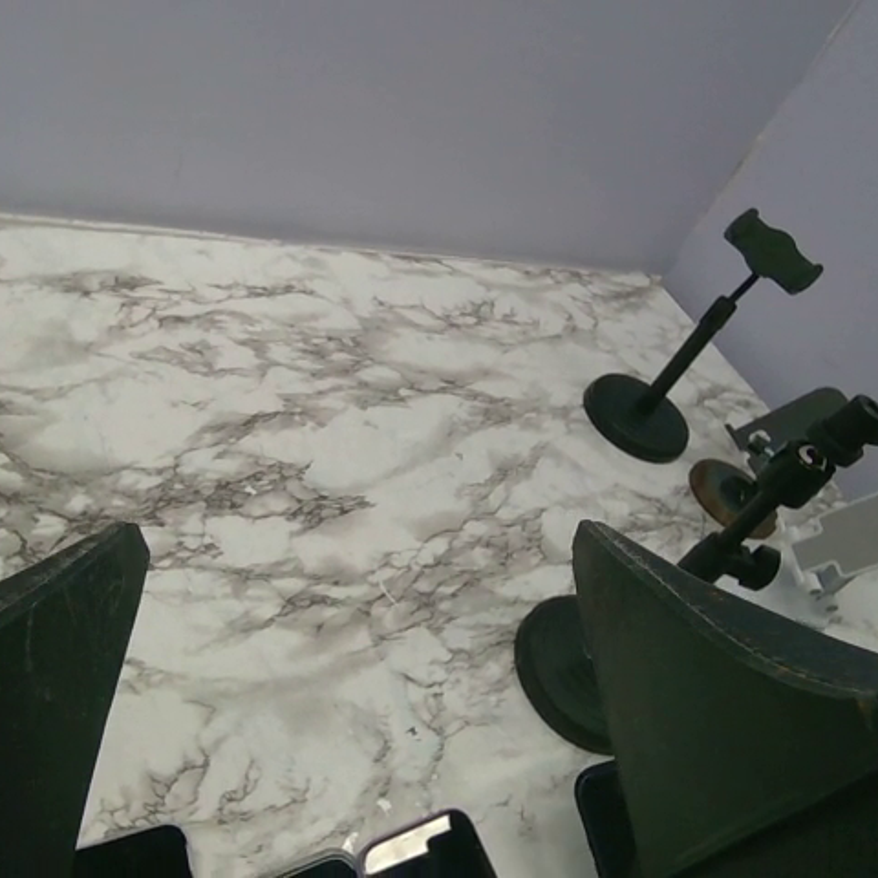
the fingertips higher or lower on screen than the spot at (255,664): higher
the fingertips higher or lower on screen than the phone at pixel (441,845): higher
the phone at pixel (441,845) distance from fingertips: 30.6 centimeters
